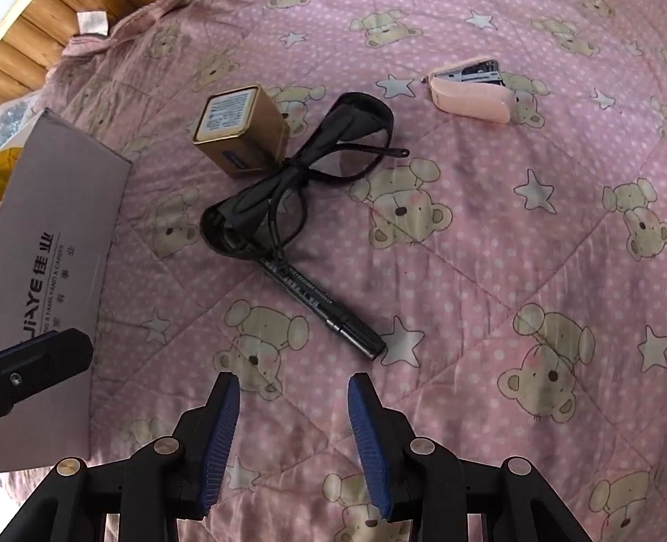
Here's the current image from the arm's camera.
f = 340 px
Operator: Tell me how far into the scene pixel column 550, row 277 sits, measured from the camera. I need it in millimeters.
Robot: I'd estimate 164 millimeters.
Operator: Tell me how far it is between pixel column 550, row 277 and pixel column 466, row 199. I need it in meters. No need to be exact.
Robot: approx 0.07 meters
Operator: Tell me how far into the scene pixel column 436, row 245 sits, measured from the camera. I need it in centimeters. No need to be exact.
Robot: Pixel column 436, row 245 sits about 19 centimeters away.
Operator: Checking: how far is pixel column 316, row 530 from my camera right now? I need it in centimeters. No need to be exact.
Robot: Maybe 16 centimeters.
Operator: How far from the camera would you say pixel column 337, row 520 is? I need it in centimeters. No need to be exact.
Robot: It's about 16 centimeters away.
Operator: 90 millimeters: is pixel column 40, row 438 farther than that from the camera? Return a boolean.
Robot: True
